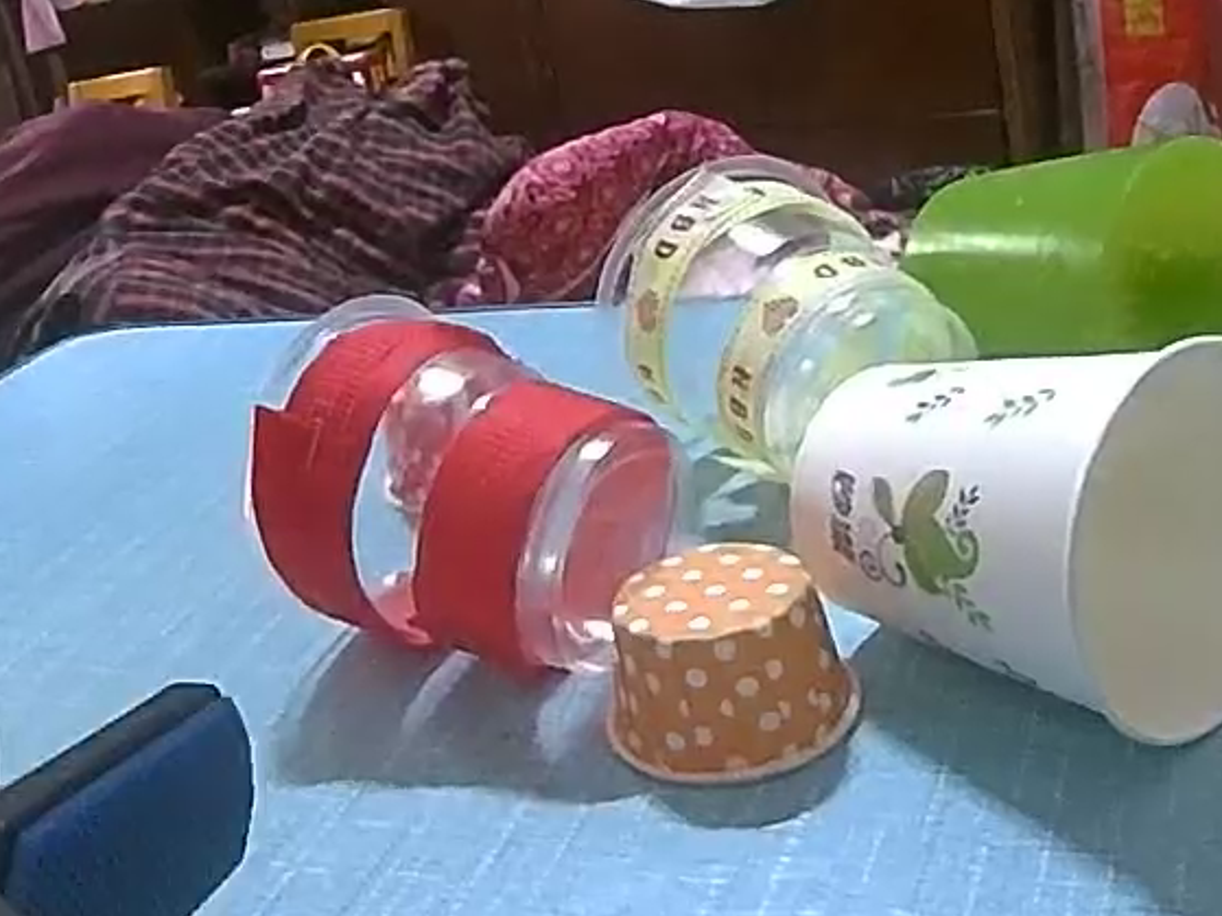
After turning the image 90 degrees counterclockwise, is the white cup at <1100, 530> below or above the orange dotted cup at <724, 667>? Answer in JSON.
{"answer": "above"}

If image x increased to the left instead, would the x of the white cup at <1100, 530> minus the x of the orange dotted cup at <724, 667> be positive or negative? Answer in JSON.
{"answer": "negative"}

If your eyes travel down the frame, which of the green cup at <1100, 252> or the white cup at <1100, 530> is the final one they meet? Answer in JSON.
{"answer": "the white cup"}

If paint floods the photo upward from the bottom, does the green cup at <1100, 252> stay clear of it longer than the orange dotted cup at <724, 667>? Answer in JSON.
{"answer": "yes"}

